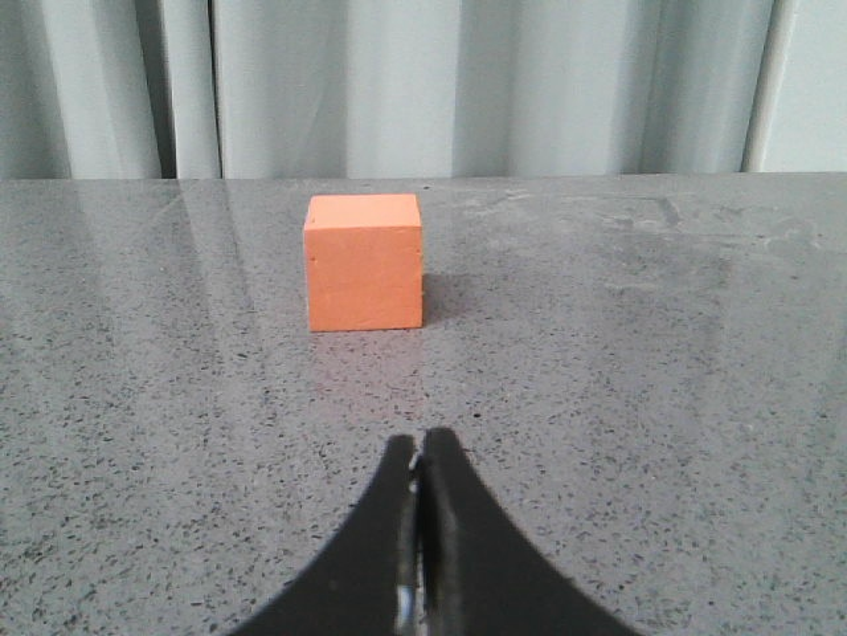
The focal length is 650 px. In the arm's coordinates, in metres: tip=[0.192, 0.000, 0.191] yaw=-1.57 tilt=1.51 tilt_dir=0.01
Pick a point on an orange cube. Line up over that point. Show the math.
Orange cube: at (365, 261)
Spot straight below the gripper: below the picture
Offset right in the picture ≈ -0.035 m
Offset up in the picture ≈ 0.223 m
Picture right, in the arm's axes = (cos(yaw), sin(yaw)) = (cos(-1.57), sin(-1.57)) = (0.001, -1.000)
Picture up, in the arm's axes = (-sin(yaw), cos(yaw)) = (1.000, 0.001)
Move = offset right × picture right + offset up × picture up = -0.035 × (0.001, -1.000) + 0.223 × (1.000, 0.001) = (0.223, 0.035) m
Target = tip + move = (0.192, 0.000) + (0.223, 0.035) = (0.415, 0.035) m
Distance to move = √(0.223² + 0.035²) = 0.226 m
Lined up to begin with (within 0.02 m)? 0.226 ≥ 0.02, so no
